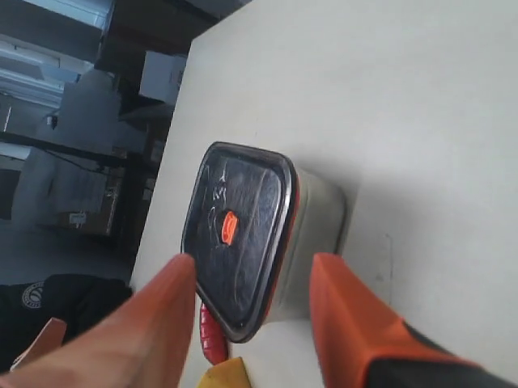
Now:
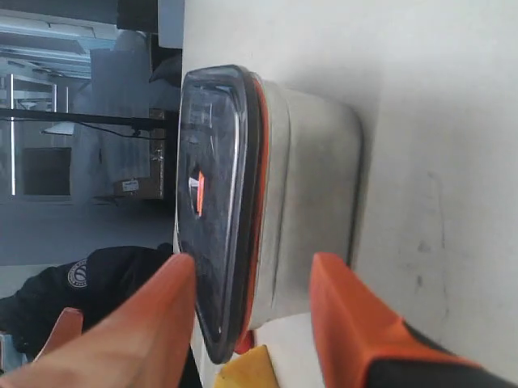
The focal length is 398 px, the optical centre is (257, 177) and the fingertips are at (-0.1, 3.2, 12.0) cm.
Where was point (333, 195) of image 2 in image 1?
[324, 242]
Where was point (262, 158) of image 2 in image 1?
[293, 212]
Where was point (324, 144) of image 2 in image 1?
[325, 209]
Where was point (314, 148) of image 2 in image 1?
[319, 210]
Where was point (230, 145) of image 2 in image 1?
[272, 201]
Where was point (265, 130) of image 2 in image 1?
[297, 195]
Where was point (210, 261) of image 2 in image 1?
[242, 273]
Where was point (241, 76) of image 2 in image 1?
[286, 161]
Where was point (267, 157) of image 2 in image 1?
[296, 212]
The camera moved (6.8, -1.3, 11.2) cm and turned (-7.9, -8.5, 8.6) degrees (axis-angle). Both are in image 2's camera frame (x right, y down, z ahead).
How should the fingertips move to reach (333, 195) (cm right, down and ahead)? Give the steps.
Match in image 1: (324, 242)
Lens distortion: small
Without the rotation = (324, 242) rotated by (7.9, 8.5, -8.6) degrees = (391, 173)
Disparity in x = 391 - 333 = 58 px
Pixels from centre = 391 - 257 = 134 px
Depth = (focal length · move right - pixels from centre · move ahead) / disparity = (398 · 6.8 - 134 · 11.2) / 58 = (2706.4 - 1500.8) / 58 = 1205.6 / 58 = 20.8 cm
Right of the camera = (x - centre x) · depth / focal length = (333 - 257) · 20.8 / 398 = 4.0 cm
Down from the camera = (y - centre y) · depth / focal length = (195 - 177) · 20.8 / 398 = 0.9 cm
From the fingertips = (right, down, depth) - fingertips = (4.0, 0.9, 20.8) - (-0.1, 3.2, 12.0) = (4.1, -2.3, 8.8) cm
If I closed now, would that point be between the fingertips? no
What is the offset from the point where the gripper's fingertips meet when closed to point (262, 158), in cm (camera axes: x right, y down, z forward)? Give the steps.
Match in image 1: (293, 212)
Lens distortion: small
Without the rotation = (293, 212) rotated by (7.9, 8.5, -8.6) degrees = (354, 147)
Disparity in x = 354 - 262 = 92 px
Pixels from centre = 354 - 257 = 97 px
Depth = (focal length · move right - pixels from centre · move ahead) / disparity = (398 · 6.8 - 97 · 11.2) / 92 = (2706.4 - 1086.4) / 92 = 1620 / 92 = 17.6 cm
Right of the camera = (x - centre x) · depth / focal length = (262 - 257) · 17.6 / 398 = 0.2 cm
Down from the camera = (y - centre y) · depth / focal length = (158 - 177) · 17.6 / 398 = -0.8 cm
From the fingertips = (right, down, depth) - fingertips = (0.2, -0.8, 17.6) - (-0.1, 3.2, 12.0) = (0.3, -4.0, 5.6) cm
If I closed now, would that point be between the fingertips? no
